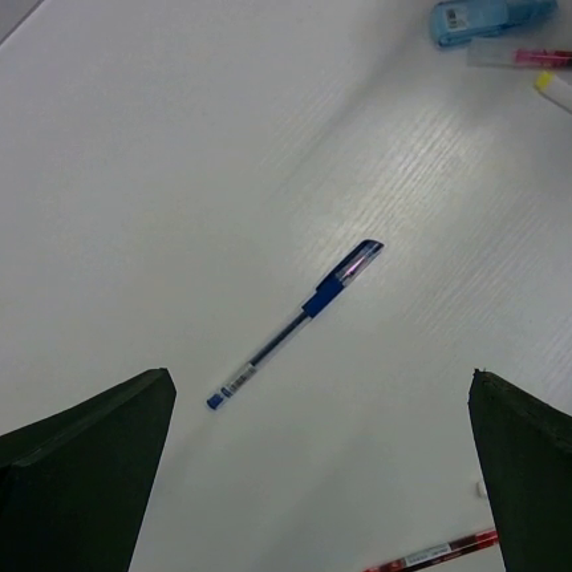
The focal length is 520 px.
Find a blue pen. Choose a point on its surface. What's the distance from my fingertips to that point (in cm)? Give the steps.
Where the fingertips would meet: at (315, 383), depth ~ 14.9 cm
Blue pen: at (295, 323), depth ~ 33.1 cm
Forward = object depth - fingertip depth = 33.1 - 14.9 = 18.2 cm
Right of the fingertips ~ -2.1 cm
Down from the fingertips ~ -1.6 cm
Total distance = sqrt(forward**2 + right**2 + down**2) = sqrt(18.2**2 + (-2.1)**2 + (-1.6)**2) = 18.4 cm
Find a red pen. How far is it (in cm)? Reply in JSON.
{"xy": [430, 558], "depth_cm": 32.7}
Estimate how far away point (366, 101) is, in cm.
34.1
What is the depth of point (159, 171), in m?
0.333
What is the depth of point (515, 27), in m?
0.347
